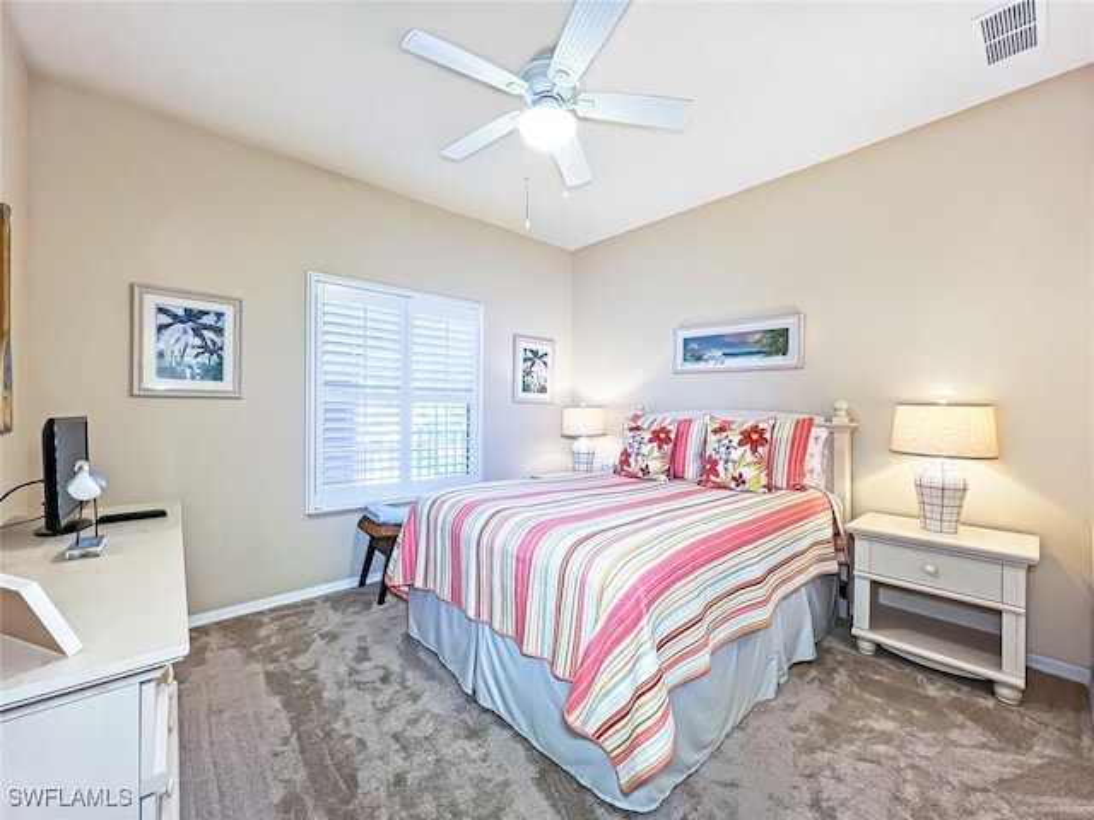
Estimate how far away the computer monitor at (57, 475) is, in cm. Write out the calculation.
Edge pixels: (63, 416), (66, 533)
Actual size ≈ 38.4 cm
Size in pixels = sqrt((66 - 63)^2 + (533 - 416)^2) = 117 px
Focal length ≈ 490 px
Distance from the camera = focal length * actual size / size in pixels = 490 * 38.4 / 117 = 160.8 cm
